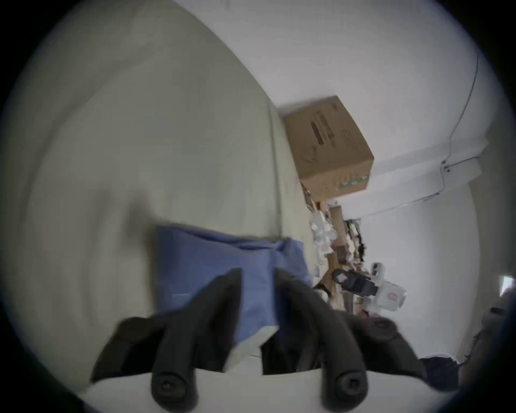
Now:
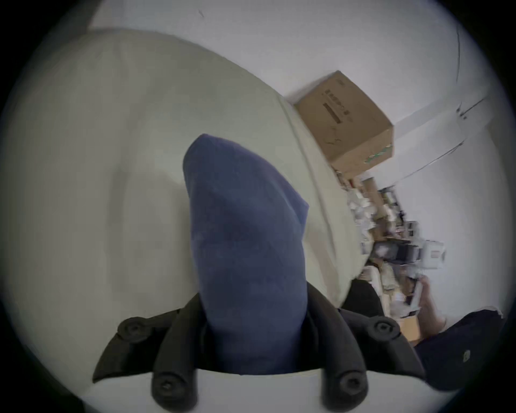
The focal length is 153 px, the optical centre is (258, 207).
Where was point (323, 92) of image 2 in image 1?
[315, 111]
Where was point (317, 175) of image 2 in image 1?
[285, 185]
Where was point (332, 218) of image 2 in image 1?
[290, 231]
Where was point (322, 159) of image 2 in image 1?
[294, 173]
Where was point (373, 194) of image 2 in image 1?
[337, 222]
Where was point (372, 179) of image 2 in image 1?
[339, 208]
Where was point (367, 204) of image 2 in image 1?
[329, 229]
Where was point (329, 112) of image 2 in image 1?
[315, 131]
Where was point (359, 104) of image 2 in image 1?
[346, 131]
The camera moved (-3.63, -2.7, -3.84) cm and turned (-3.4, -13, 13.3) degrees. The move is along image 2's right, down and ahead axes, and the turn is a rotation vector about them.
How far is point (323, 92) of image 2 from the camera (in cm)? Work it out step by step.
Same point in image 1: (315, 111)
Lens distortion: too large to triangulate
Depth ≈ 86.6 cm
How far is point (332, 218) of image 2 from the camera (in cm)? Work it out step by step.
Same point in image 1: (290, 231)
Lens distortion: too large to triangulate
Depth ≈ 50.5 cm
